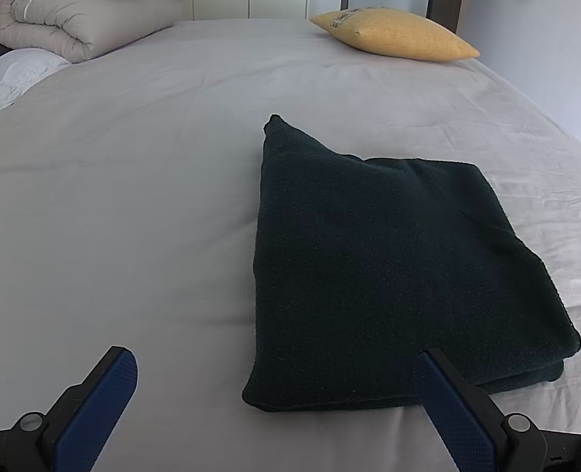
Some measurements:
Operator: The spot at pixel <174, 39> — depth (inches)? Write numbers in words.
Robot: Thirty-nine inches.
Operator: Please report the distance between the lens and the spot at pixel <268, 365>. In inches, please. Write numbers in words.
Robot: Six inches.
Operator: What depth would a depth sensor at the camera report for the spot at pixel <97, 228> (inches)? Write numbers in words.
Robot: Twelve inches.
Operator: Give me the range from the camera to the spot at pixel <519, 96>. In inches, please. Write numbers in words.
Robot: Twenty-nine inches.
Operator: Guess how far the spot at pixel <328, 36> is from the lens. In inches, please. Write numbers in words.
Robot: Forty inches.
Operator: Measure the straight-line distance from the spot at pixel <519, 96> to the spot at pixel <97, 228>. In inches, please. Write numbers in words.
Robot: Forty inches.
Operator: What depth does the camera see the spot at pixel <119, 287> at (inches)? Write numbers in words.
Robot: Ten inches.
